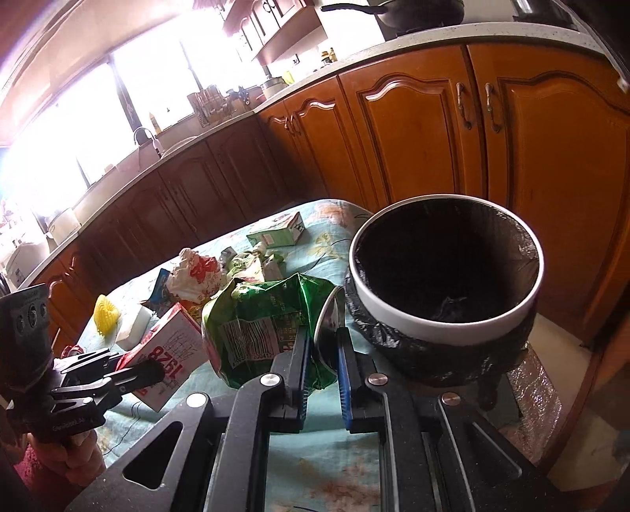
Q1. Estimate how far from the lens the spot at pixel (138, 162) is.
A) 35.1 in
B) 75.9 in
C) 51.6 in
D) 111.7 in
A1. C)

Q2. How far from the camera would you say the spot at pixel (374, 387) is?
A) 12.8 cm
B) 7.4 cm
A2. B)

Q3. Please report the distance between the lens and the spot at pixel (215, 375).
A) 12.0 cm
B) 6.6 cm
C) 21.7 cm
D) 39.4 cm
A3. C)

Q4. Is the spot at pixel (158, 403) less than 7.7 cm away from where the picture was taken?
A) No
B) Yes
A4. A)

